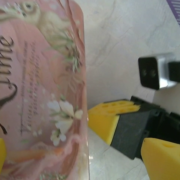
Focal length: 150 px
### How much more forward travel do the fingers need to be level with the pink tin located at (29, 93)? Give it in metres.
0.034

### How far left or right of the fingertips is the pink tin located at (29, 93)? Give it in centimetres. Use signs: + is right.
-3.4

